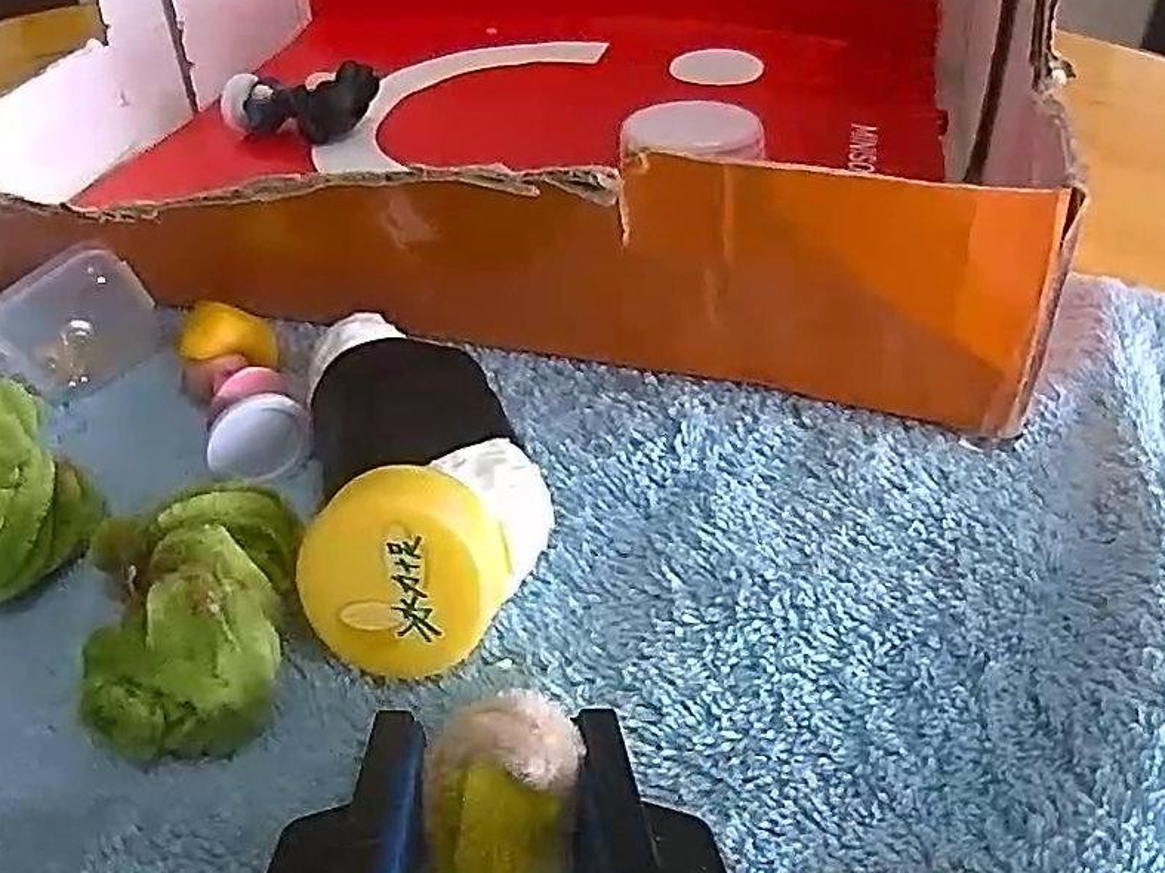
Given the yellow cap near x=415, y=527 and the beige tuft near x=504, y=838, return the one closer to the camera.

beige tuft

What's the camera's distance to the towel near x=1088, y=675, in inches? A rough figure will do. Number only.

5

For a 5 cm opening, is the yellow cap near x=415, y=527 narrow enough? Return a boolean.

true

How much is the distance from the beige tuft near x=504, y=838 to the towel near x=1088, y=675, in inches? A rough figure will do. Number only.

4

